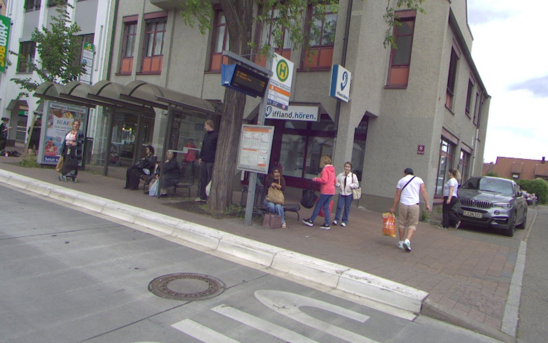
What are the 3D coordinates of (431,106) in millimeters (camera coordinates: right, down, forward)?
(4861, -1922, 11478)

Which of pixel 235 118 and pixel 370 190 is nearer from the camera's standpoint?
pixel 235 118

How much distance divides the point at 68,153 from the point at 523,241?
12312mm

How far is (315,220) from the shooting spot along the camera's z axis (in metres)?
8.32

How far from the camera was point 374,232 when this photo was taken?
876 centimetres

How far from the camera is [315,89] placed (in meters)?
11.4

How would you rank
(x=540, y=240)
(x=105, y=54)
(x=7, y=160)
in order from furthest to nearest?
1. (x=105, y=54)
2. (x=7, y=160)
3. (x=540, y=240)

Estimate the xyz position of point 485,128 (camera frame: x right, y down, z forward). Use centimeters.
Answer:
(1307, -253, 2268)

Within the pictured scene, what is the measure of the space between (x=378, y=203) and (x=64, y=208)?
8.78 meters

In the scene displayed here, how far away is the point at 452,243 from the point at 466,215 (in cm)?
280

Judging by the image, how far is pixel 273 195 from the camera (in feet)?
26.0

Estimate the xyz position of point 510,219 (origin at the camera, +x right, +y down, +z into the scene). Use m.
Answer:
(6.69, 1.31, 10.38)

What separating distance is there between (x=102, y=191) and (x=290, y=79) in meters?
5.30

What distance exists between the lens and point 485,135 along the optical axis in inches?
893

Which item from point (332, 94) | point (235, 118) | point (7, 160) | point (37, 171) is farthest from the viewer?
point (7, 160)

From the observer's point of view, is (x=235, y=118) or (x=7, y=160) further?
(x=7, y=160)

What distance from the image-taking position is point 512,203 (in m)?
10.7

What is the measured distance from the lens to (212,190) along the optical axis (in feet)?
29.3

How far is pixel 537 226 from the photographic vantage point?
14893 mm

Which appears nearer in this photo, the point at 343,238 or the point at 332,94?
the point at 343,238

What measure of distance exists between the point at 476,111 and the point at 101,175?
19.2 m

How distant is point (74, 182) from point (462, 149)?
17305 millimetres

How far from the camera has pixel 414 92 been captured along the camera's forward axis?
11793mm
